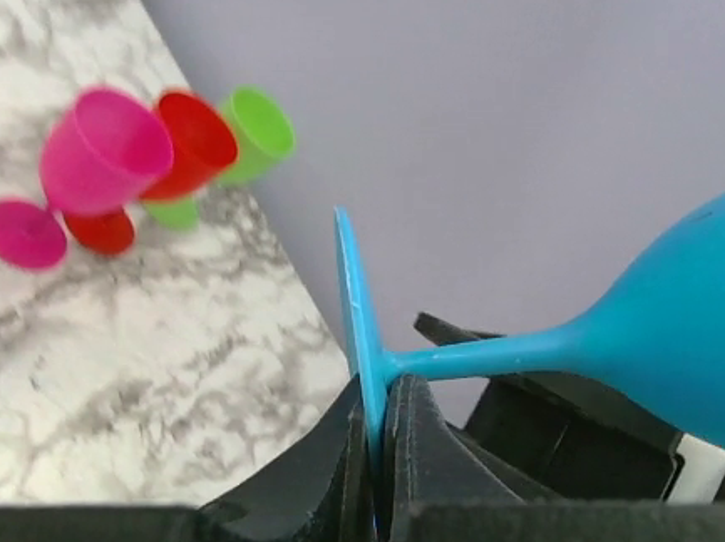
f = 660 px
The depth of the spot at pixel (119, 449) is 580 millimeters.
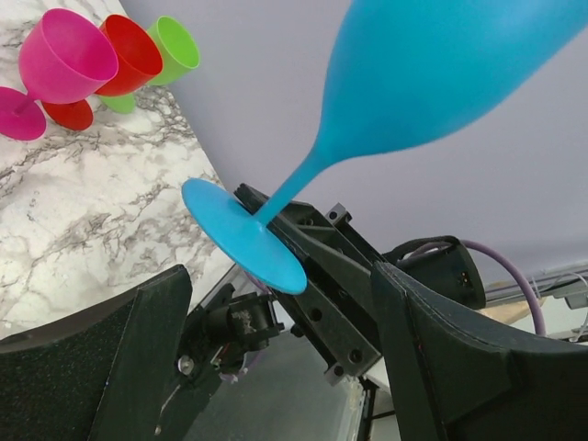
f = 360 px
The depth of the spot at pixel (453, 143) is 654 millimeters.
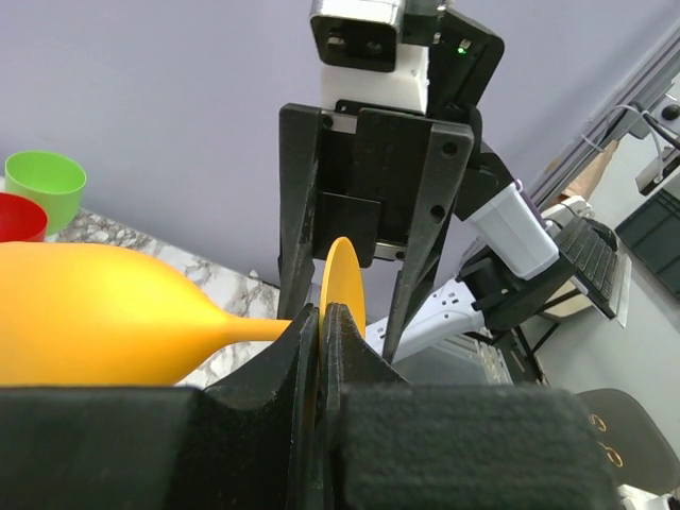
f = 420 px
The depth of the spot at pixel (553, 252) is 461 millimeters.
